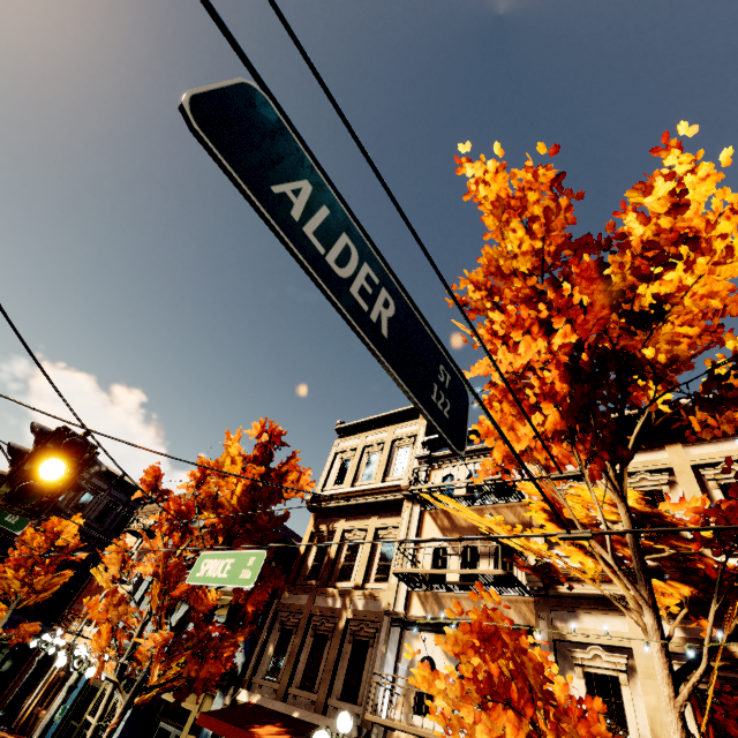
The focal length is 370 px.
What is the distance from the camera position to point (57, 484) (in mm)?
4035

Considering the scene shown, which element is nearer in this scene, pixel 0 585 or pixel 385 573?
pixel 385 573

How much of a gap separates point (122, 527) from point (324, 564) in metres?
24.5

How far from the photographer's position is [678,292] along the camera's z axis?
15.8ft

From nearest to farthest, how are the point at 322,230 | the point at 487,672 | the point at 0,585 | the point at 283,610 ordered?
the point at 322,230 → the point at 487,672 → the point at 283,610 → the point at 0,585

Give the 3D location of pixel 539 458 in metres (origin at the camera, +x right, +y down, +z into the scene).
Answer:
(2.59, 1.36, 5.62)

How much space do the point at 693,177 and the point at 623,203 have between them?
46.4 inches

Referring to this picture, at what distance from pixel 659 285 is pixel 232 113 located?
5.64 meters

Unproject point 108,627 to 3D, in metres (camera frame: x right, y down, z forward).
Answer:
(-6.95, 6.92, 9.86)

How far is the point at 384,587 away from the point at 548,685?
697cm

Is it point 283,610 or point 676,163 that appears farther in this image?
point 283,610

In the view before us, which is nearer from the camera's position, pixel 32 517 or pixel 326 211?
pixel 326 211

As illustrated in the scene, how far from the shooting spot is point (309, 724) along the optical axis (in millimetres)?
9305

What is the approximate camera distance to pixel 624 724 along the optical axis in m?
6.54

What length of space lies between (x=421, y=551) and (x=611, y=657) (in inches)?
211

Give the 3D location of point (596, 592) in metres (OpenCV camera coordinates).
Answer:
(4.78, 4.68, 7.75)

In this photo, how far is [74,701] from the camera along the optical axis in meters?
15.8

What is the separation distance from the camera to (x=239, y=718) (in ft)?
31.3

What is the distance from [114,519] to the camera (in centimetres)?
2905

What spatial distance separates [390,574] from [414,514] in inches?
79.0

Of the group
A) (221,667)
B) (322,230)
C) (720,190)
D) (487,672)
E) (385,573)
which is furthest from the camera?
(385,573)

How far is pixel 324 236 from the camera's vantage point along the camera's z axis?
54.9 inches

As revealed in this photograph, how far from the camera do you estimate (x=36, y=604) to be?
24.5 metres
